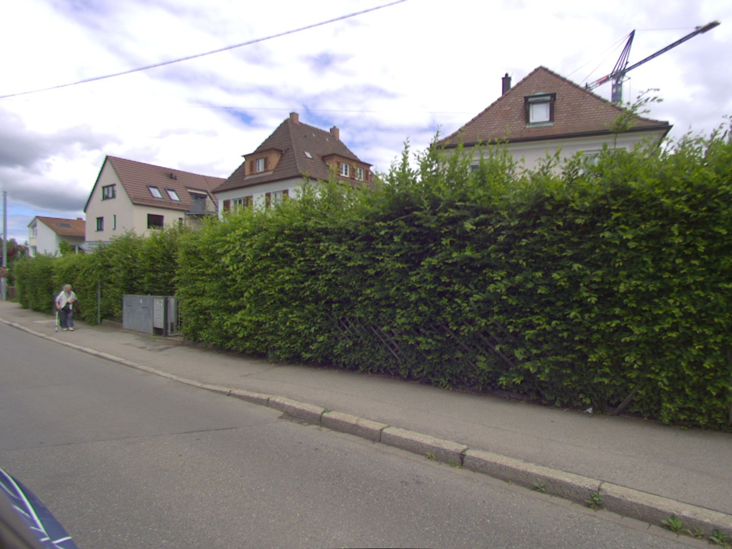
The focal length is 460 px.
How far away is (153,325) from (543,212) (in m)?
11.6

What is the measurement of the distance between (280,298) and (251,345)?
163 cm

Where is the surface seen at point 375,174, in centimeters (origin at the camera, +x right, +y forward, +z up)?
(16, 732, 155)

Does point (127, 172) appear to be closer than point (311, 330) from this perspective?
No

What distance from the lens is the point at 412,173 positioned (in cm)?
649

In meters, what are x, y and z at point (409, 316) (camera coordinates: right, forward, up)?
(0.61, 6.38, -0.58)

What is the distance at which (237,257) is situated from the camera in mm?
9680

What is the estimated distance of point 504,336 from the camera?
5.57 metres

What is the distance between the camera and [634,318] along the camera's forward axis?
180 inches

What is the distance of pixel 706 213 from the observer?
415cm

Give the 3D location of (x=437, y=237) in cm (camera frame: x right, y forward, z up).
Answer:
(100, 626, 50)

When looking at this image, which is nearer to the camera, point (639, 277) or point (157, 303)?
point (639, 277)

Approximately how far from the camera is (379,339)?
706cm

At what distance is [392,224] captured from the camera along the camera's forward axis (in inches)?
259

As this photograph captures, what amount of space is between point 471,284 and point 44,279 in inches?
920

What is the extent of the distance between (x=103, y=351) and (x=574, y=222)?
1101cm

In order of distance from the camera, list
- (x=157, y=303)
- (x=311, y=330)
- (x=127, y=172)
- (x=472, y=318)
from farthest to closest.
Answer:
1. (x=127, y=172)
2. (x=157, y=303)
3. (x=311, y=330)
4. (x=472, y=318)

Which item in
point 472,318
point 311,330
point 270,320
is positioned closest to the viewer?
point 472,318

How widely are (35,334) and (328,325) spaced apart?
13210 mm

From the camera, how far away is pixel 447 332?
20.1 ft

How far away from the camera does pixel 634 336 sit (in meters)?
4.58

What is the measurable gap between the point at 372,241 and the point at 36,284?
75.8ft

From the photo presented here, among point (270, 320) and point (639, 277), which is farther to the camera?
point (270, 320)
